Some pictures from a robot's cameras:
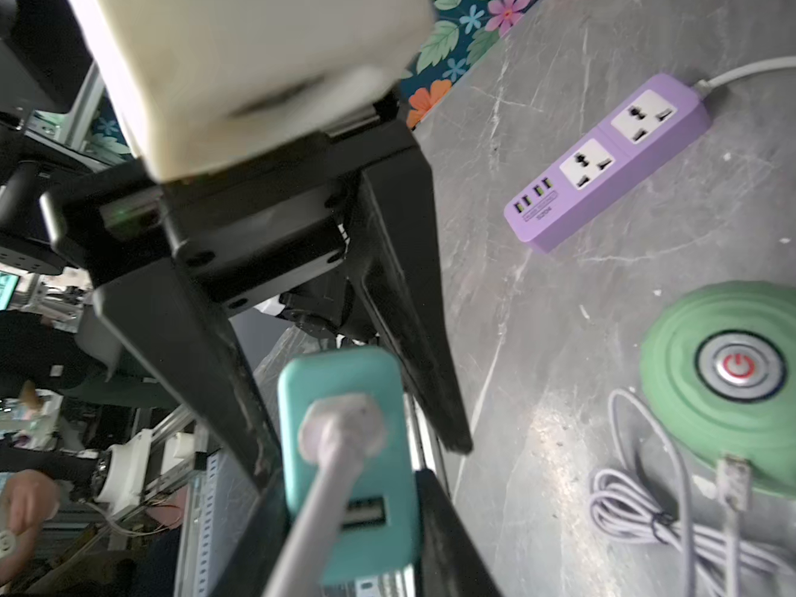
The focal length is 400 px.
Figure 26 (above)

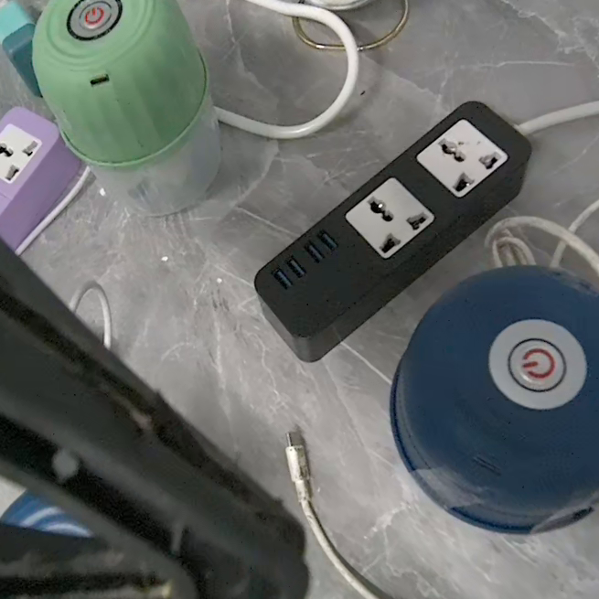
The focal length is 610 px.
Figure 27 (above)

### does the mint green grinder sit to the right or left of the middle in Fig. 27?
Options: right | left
left

